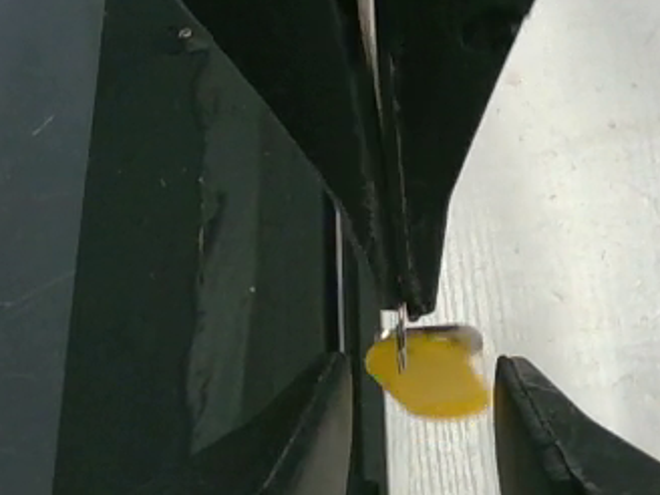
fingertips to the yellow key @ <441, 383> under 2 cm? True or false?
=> false
